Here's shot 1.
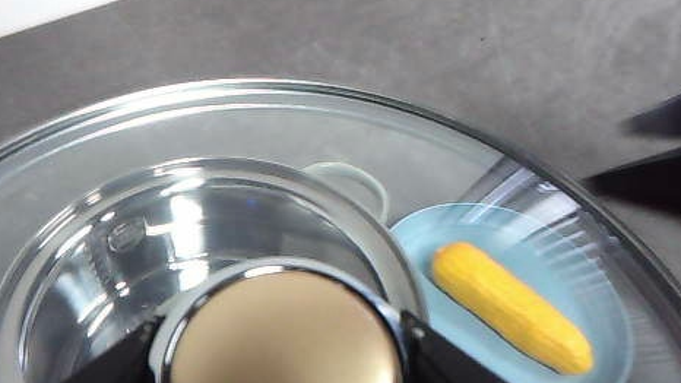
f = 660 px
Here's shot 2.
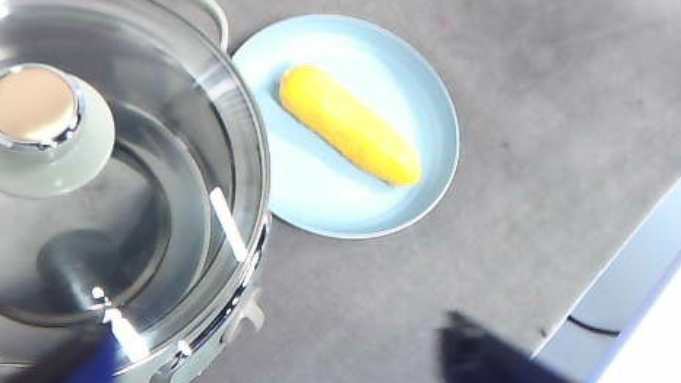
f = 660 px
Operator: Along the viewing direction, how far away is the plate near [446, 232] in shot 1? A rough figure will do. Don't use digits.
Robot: fifty-seven centimetres
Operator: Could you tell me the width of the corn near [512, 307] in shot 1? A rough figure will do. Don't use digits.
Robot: four centimetres
